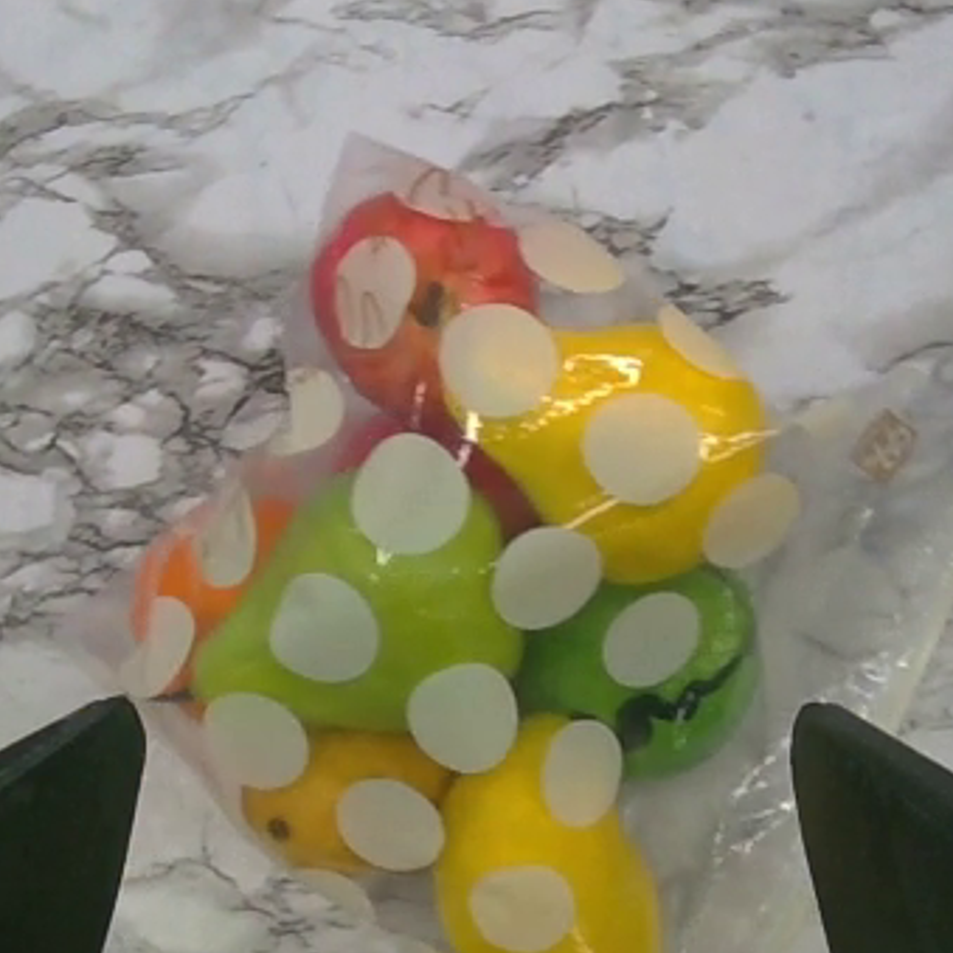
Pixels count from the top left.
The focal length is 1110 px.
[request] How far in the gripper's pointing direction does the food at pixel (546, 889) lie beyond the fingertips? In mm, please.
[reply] 46 millimeters.
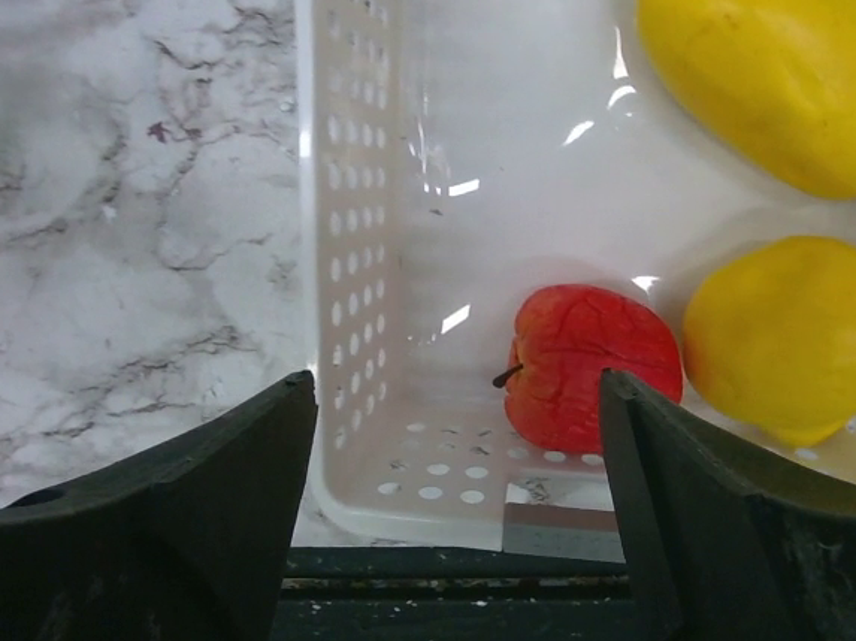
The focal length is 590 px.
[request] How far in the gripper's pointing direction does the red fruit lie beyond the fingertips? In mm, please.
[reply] 46 millimeters.
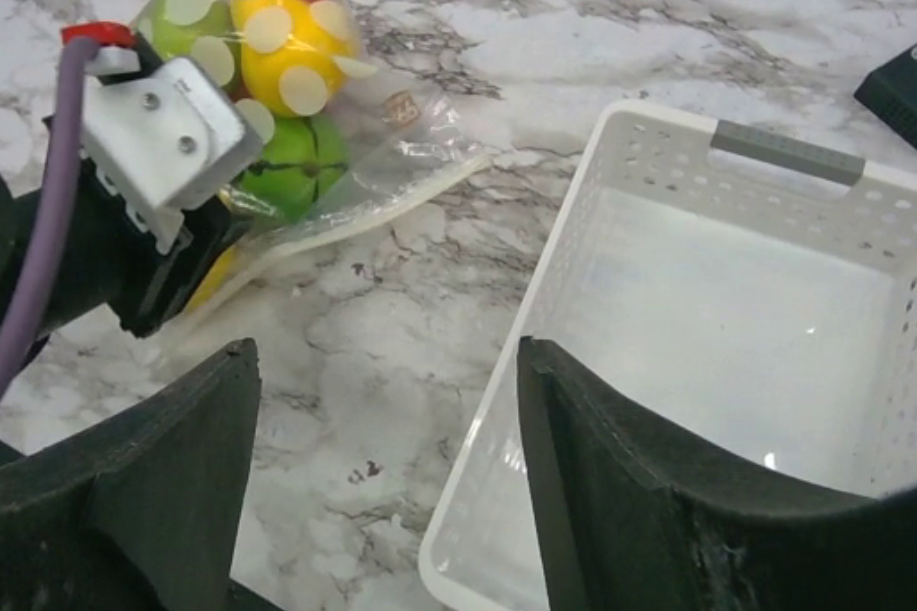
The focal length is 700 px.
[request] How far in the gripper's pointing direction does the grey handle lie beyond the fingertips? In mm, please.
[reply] 230 millimeters.
